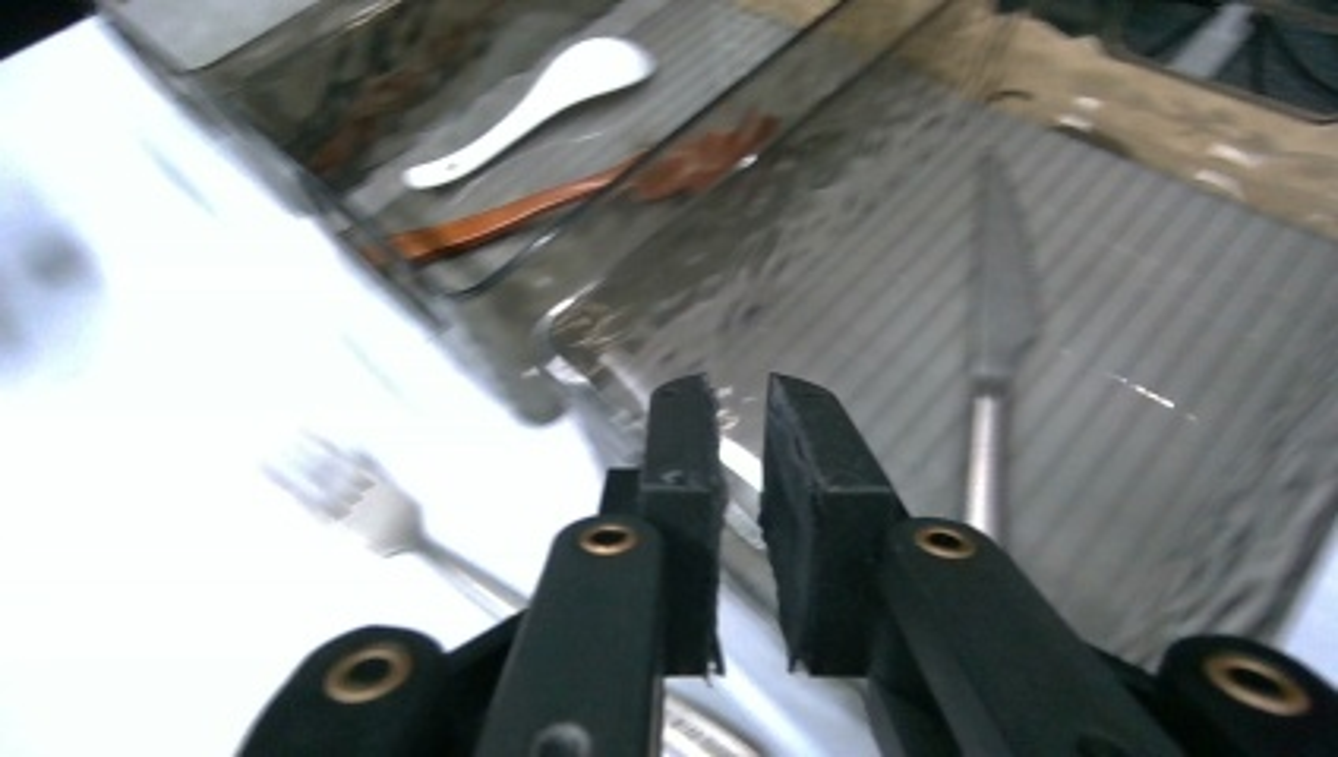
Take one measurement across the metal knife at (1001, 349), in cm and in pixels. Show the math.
Real size ≈ 1.8 cm
Edges: (970, 348), (1023, 351)
Size in pixels = sqrt((1023 - 970)^2 + (351 - 348)^2) = 53 px
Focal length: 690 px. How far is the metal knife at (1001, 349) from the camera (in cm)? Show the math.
Distance = focal length * real size / size in pixels = 690 * 1.8 / 53 = 23.4 cm
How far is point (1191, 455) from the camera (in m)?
0.211
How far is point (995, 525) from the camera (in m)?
0.207
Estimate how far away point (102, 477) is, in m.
0.260
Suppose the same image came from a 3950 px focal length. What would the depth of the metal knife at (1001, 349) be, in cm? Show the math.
Distance = focal length * real size / size in pixels = 3950 * 1.8 / 53 = 134.2 cm
